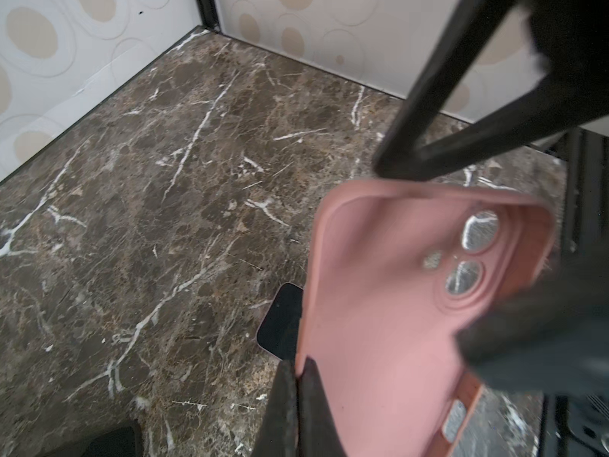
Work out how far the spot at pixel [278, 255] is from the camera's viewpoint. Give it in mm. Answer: 315 millimeters
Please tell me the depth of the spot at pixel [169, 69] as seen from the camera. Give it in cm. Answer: 47.4 centimeters
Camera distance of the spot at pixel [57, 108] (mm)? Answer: 412 millimeters
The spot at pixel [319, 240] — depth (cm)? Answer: 7.1 centimeters
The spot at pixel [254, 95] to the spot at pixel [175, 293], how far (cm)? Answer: 33.0 centimeters
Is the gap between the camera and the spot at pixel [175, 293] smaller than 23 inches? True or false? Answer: True
